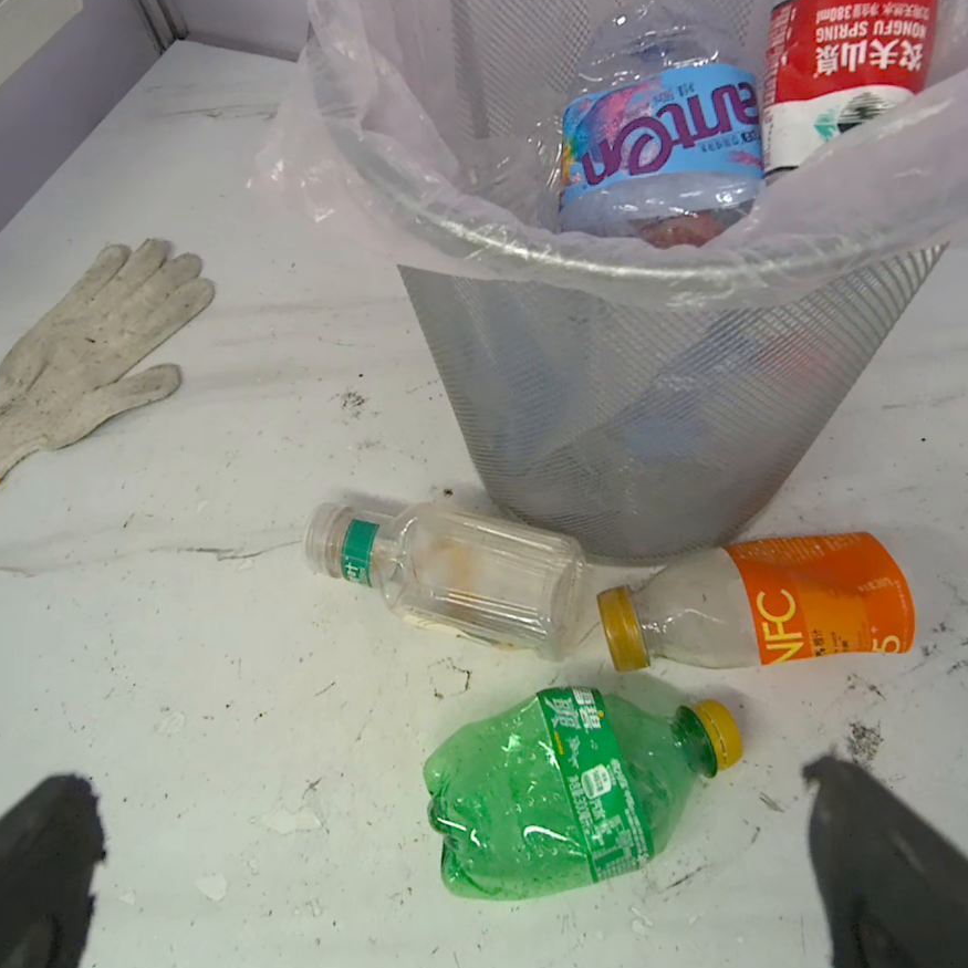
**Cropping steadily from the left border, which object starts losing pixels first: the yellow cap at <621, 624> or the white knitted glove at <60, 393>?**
the white knitted glove

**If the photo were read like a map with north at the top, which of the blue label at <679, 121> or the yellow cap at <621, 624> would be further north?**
the blue label

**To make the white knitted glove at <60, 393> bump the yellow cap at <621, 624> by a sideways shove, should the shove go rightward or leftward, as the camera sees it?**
rightward

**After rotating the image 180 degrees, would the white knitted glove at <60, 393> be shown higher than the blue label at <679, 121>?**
yes

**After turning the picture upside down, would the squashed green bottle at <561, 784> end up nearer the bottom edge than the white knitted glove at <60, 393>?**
no

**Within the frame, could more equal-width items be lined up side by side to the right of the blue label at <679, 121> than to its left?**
no

